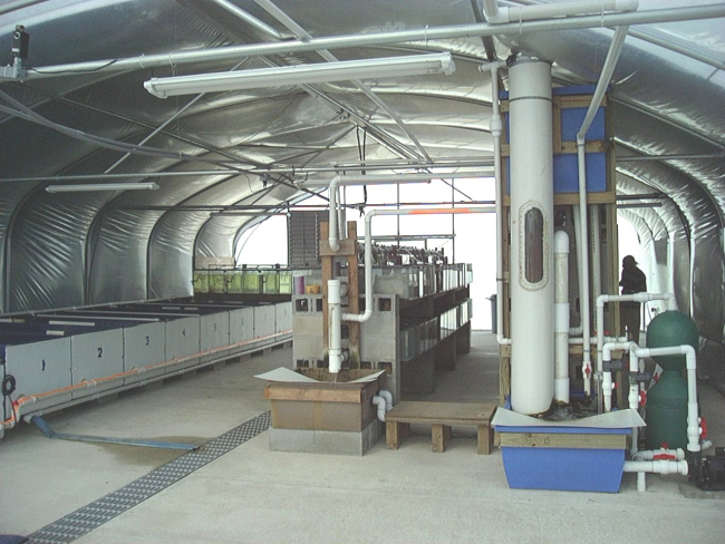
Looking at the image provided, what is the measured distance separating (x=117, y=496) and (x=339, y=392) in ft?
6.65

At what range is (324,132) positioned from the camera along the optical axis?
12.3m

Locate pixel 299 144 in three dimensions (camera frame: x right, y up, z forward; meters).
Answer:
(-1.16, 2.35, 12.61)

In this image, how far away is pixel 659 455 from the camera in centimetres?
531

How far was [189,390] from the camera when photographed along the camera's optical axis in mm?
9453

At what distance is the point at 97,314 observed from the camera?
35.9 feet

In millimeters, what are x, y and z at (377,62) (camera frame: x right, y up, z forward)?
(100, 1383, 4535)

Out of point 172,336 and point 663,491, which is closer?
point 663,491

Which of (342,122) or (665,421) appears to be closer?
(665,421)

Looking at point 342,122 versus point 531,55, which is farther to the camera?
point 342,122

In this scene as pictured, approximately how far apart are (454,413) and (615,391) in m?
1.46

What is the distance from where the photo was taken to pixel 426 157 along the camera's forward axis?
34.7ft

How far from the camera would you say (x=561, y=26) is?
440 centimetres

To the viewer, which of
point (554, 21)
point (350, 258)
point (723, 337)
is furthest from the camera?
point (723, 337)

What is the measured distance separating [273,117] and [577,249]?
19.5ft

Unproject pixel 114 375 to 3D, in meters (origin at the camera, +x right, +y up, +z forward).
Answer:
(-2.99, -1.24, 8.26)

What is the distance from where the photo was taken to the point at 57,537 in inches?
176

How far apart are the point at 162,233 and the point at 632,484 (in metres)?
12.7

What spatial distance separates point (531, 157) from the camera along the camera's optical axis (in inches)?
224

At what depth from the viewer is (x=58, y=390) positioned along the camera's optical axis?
733 cm

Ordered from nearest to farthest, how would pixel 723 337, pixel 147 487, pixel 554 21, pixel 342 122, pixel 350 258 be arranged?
pixel 554 21
pixel 147 487
pixel 350 258
pixel 723 337
pixel 342 122

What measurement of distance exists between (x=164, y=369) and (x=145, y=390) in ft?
1.29

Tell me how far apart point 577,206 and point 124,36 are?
4609mm
